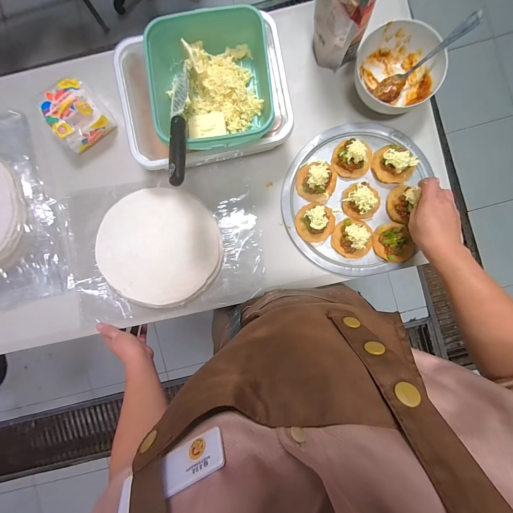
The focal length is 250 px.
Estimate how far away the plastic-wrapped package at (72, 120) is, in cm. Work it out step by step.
Opposite edges: (52, 86), (96, 143)
Real span across the view: about 14.8 cm
Span in pixels = sqrt((96 - 52)^2 + (143 - 86)^2) = 72 px
Depth = focal length * real span / span in pixels = 250 * 14.8 / 72 = 51.4 cm
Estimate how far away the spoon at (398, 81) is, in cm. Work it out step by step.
Opposite edges: (381, 100), (479, 9)
Real span across the view: about 25.3 cm
Span in pixels = sqrt((479 - 381)^2 + (100 - 9)^2) = 134 px
Depth = focal length * real span / span in pixels = 250 * 25.3 / 134 = 47.2 cm
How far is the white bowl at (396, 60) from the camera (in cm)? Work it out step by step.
Opposite edges: (402, 19), (402, 114)
Real span across the view: about 18.4 cm
Span in pixels = 114 - 19 = 95 px
Depth = focal length * real span / span in pixels = 250 * 18.4 / 95 = 48.4 cm
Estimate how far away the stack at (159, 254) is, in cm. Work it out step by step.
Opposite edges: (95, 249), (223, 249)
Real span across the view: about 26.8 cm
Span in pixels = 223 - 95 = 128 px
Depth = focal length * real span / span in pixels = 250 * 26.8 / 128 = 52.3 cm
